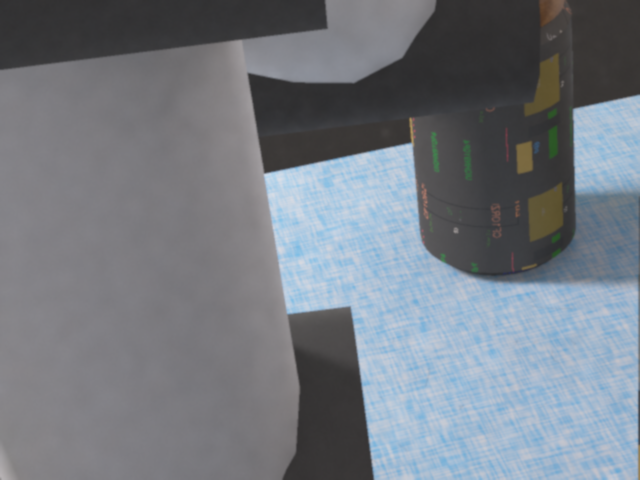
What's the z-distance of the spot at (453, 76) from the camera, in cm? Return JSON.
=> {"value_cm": 50.5}
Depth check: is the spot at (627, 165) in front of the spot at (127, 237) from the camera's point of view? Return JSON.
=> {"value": false}
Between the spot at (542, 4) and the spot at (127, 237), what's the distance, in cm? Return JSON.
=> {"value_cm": 45.3}
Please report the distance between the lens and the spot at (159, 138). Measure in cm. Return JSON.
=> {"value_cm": 28.2}
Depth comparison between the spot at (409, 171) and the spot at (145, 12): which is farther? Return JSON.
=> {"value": "spot at (409, 171)"}
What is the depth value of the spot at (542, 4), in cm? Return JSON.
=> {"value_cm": 71.4}
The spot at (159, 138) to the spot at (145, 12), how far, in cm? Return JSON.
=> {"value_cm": 4.8}
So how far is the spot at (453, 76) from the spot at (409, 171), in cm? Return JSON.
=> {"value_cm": 37.4}
